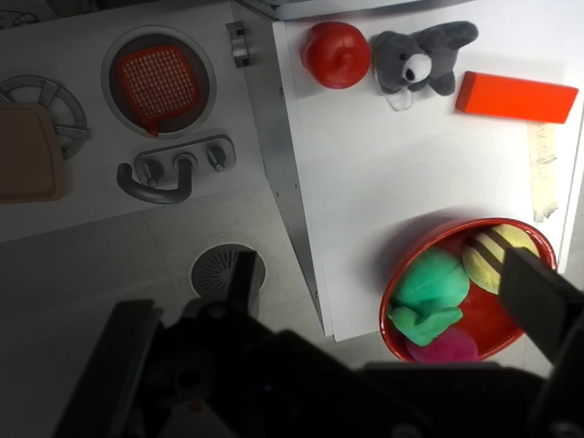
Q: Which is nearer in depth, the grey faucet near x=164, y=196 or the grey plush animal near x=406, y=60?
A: grey plush animal
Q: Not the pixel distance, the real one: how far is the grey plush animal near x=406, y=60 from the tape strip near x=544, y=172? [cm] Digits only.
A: 19.8
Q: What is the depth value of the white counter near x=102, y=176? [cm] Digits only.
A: 70.0
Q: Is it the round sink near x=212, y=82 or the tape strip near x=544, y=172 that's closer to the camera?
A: tape strip
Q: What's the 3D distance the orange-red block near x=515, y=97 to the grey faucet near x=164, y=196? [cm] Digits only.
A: 41.2
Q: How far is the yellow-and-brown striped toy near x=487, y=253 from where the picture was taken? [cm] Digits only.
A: 32.6
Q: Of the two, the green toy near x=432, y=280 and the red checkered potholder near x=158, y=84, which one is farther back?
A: red checkered potholder
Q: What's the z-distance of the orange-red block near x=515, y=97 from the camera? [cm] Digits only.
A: 34.3
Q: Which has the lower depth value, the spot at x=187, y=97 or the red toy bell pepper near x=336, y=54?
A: red toy bell pepper near x=336, y=54
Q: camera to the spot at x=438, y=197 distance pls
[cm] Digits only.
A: 38.9
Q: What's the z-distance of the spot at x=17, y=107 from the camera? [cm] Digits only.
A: 60.8
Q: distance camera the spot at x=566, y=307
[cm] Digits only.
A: 12.3
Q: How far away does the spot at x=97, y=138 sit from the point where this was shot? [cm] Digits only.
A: 67.3
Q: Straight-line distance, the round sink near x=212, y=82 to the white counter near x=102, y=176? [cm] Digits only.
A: 22.6
